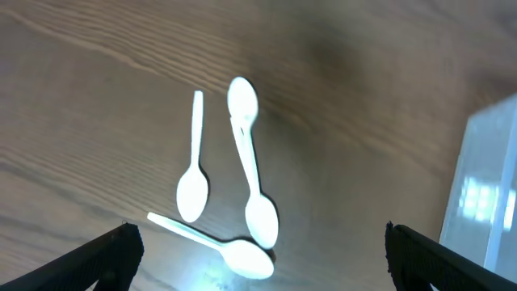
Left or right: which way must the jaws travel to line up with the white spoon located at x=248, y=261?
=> I'd say left.
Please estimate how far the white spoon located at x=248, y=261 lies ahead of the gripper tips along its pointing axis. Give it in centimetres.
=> Looks like 15.4cm.
